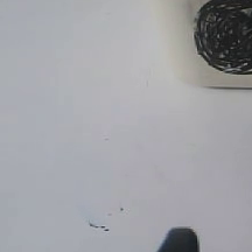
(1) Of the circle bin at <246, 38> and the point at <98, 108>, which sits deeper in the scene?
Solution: point at <98, 108>
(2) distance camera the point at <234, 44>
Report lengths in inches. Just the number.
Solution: 15.7
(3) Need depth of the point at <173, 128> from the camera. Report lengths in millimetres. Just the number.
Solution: 420
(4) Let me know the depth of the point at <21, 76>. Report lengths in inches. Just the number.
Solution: 20.5
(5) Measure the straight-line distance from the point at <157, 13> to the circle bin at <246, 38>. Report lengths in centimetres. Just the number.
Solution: 6.7
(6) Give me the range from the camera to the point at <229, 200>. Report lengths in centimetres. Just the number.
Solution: 35.3
